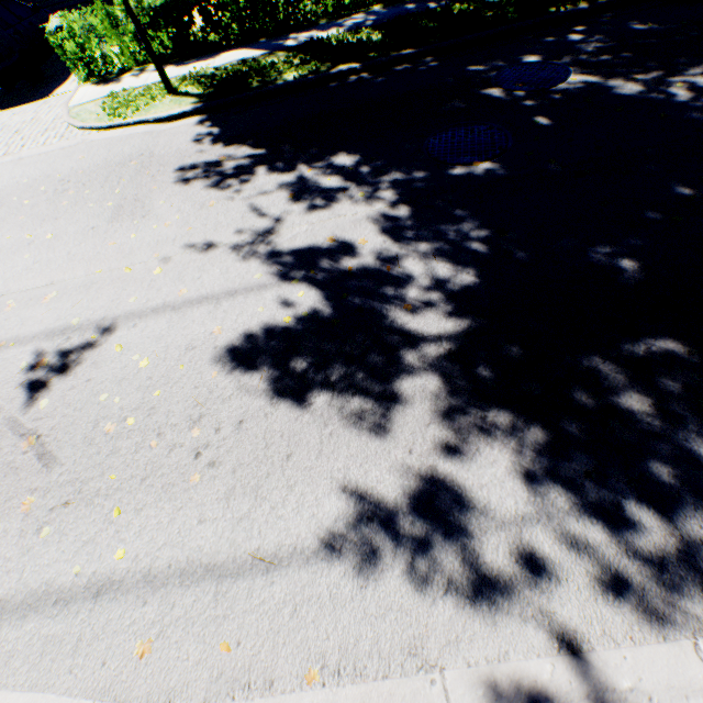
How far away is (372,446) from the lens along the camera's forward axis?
2.75 m

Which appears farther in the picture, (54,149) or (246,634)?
(54,149)

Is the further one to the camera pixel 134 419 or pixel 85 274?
pixel 85 274

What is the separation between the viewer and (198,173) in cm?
571

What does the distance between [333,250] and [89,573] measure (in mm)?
3613

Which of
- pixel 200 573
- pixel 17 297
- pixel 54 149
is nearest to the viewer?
pixel 200 573

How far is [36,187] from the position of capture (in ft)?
20.9

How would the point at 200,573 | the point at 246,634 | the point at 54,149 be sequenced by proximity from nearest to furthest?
the point at 246,634 → the point at 200,573 → the point at 54,149

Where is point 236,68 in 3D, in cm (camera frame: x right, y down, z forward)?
(-247, -610, 758)

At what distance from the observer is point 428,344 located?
10.4ft

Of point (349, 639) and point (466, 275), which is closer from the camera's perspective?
point (349, 639)

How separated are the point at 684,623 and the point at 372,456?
1948 millimetres

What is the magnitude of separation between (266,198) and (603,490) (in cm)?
496

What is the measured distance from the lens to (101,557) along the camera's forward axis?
262 cm

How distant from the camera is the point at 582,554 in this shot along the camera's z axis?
215 cm

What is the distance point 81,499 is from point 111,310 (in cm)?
222

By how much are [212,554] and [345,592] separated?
3.26 feet

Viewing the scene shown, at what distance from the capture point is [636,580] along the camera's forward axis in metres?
2.04

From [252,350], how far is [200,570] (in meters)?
1.84

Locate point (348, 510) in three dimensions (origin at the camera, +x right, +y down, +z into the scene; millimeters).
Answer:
(-20, 1139, 2521)

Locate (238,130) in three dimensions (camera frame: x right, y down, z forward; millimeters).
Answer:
(-2036, -4002, 6355)

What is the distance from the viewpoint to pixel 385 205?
14.4 feet

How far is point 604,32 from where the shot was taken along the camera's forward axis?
6.09 metres
